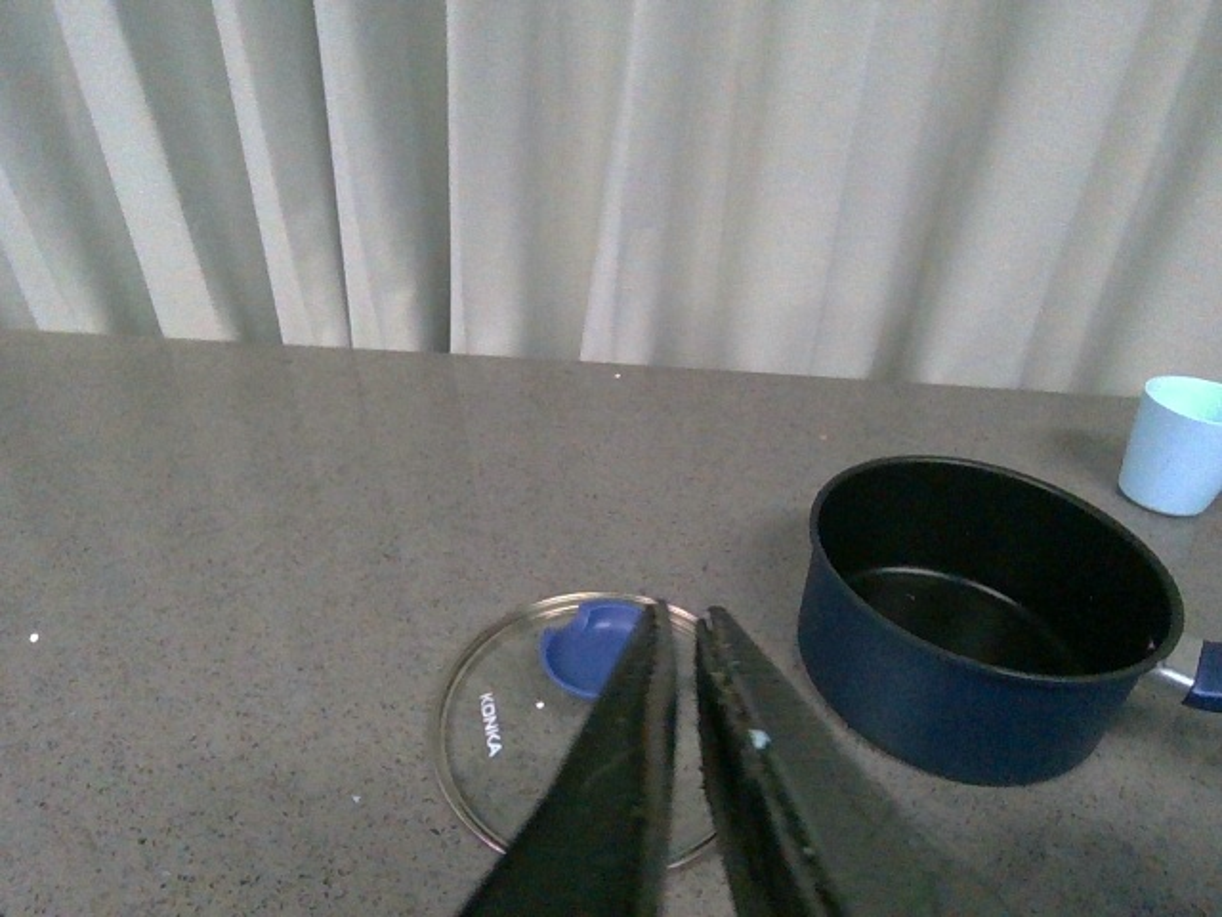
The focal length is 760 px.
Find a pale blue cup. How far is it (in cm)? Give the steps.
Pixel: (1173, 457)
Endpoints: (1170, 377), (1170, 514)
Size in pixels = 514 - 377 = 137 px
Actual size ≈ 10.2 cm
Distance from the camera = focal length × actual size / size in pixels = 760 × 10.2 / 137 = 56.6 cm
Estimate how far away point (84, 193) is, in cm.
72.4
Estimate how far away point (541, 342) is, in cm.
75.8
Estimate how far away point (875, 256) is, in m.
0.667
